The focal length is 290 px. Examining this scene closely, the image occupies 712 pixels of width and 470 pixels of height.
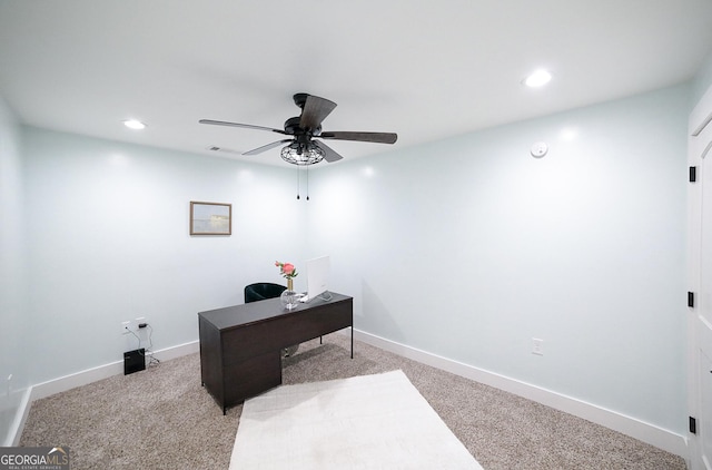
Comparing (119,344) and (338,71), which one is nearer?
(338,71)

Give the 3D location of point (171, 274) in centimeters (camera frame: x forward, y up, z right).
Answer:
(342, -47, -221)

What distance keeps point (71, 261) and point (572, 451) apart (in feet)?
14.8

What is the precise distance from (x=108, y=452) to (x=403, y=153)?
12.1 feet

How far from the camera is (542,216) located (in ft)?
8.05

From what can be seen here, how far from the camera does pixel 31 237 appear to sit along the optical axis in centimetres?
259

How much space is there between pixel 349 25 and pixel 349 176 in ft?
9.16

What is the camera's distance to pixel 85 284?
2871mm

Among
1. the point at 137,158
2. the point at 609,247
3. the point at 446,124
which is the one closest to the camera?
the point at 609,247

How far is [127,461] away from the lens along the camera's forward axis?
1.84m

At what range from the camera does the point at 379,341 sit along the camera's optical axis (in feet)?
12.2

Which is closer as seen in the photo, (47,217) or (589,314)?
(589,314)

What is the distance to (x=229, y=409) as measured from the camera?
94.0 inches

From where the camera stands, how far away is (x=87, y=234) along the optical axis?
2875 mm

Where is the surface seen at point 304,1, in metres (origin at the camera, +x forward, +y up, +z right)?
(1.20, 0.98, -0.22)

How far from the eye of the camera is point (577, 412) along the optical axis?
228 centimetres

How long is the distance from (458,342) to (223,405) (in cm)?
230

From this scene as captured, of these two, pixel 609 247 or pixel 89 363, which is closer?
pixel 609 247

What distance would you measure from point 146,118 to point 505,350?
3.84m

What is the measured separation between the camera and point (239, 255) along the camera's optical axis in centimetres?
402

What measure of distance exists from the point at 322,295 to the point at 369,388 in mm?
1074

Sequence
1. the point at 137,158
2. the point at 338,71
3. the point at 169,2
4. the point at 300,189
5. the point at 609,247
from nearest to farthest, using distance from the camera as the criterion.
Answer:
1. the point at 169,2
2. the point at 338,71
3. the point at 609,247
4. the point at 137,158
5. the point at 300,189

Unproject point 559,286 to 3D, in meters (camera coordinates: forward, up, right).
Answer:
(2.39, -0.43, 1.70)
